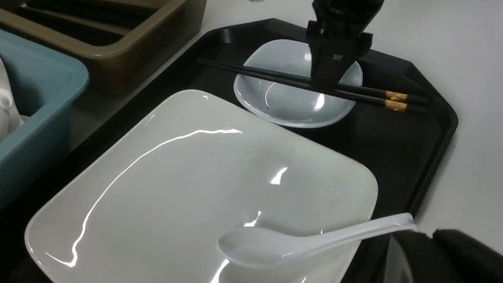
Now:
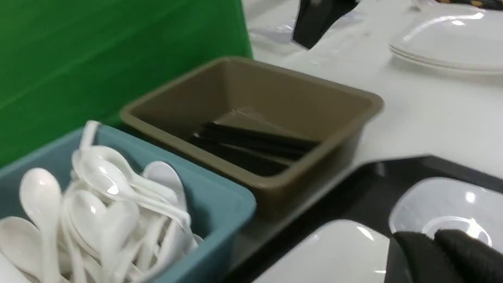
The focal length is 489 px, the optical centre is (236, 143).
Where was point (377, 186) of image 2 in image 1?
[223, 53]
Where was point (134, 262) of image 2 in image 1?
out of view
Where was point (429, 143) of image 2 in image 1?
[273, 10]
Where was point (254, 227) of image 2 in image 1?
[96, 105]
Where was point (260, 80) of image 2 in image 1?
out of view
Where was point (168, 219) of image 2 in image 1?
out of view
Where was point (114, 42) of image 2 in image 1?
out of view
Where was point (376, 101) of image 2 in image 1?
out of view
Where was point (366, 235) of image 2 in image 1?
[214, 103]
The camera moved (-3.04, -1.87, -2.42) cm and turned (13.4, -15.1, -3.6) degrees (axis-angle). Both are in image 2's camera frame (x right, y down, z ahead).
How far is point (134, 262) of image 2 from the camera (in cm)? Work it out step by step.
In image 1: out of view, so can't triangulate
Depth by eye ~ 48.0 cm
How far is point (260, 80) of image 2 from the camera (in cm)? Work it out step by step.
In image 1: out of view, so can't triangulate
Depth by eye ~ 74.7 cm
